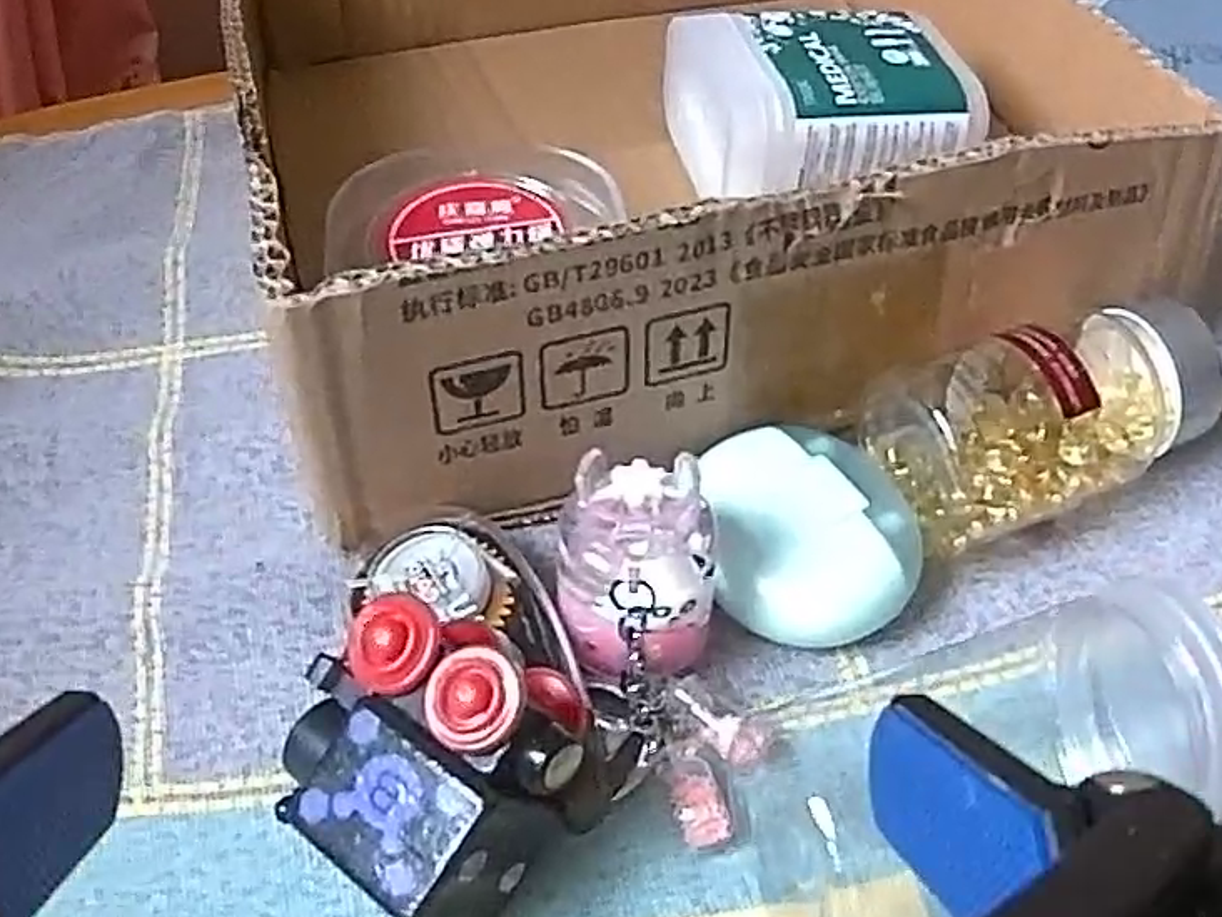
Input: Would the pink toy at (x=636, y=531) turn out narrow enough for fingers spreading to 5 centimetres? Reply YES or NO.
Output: YES
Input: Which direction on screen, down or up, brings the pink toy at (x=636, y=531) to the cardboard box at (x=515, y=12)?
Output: up
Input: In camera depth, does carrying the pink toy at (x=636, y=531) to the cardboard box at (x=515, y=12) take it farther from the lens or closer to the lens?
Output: farther
